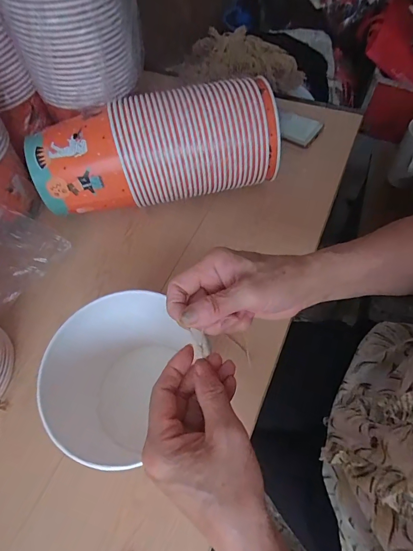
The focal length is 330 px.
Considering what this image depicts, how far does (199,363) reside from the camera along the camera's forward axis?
0.279 meters

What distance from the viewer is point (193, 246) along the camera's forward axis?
1.842ft

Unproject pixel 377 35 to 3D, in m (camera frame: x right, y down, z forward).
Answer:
(0.573, -0.803, 1.108)

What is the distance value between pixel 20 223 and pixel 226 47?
58.3 centimetres

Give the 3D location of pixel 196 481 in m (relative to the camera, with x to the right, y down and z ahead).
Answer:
(-0.006, 0.135, 0.217)

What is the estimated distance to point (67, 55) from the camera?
0.455 m

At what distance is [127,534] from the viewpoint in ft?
1.567

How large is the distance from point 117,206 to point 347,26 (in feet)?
4.076

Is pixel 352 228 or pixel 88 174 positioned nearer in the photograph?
pixel 88 174

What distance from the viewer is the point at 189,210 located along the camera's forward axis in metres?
0.555

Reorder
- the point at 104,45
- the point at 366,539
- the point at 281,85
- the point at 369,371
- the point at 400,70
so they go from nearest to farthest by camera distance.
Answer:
the point at 366,539, the point at 369,371, the point at 104,45, the point at 281,85, the point at 400,70

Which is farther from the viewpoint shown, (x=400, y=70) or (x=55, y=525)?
(x=400, y=70)

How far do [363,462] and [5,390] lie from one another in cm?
43.6

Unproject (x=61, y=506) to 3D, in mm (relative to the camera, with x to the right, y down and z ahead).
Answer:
(-205, 328, 469)

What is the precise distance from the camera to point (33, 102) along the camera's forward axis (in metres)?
0.557

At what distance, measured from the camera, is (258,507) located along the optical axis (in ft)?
0.703

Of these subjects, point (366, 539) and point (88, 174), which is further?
point (88, 174)

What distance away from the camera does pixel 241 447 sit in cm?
22.7

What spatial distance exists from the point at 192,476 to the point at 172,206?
0.421 metres

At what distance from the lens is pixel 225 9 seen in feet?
3.949

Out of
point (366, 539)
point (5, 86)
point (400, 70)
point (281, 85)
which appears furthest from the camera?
point (400, 70)

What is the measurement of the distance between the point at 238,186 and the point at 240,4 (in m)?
1.043

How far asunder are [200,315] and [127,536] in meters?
0.407
